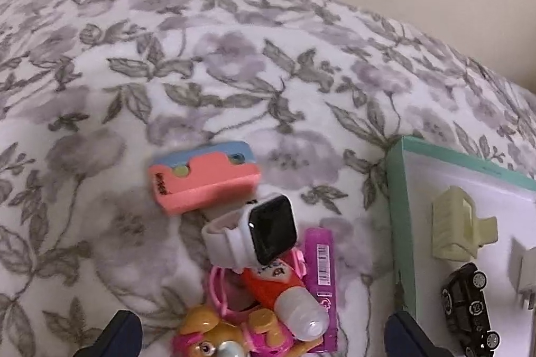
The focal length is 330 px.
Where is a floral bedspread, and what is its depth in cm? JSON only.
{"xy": [2, 221], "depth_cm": 18.8}
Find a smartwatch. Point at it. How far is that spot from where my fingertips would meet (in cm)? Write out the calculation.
Where the fingertips would meet: pixel (260, 310), depth: about 13.1 cm
Smartwatch: pixel (251, 235), depth: about 15.9 cm
Forward = object depth - fingertip depth = 15.9 - 13.1 = 2.8 cm
Right of the fingertips: about -0.4 cm
Down from the fingertips: about -3.0 cm
Distance = sqrt(forward^2 + right^2 + down^2) = sqrt(2.8^2 + (-0.4)^2 + (-3.0)^2) = 4.1 cm
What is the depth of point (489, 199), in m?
0.26
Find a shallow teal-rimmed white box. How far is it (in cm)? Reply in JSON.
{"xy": [395, 169], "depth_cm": 23.1}
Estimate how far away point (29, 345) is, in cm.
16.1
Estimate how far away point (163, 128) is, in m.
0.24
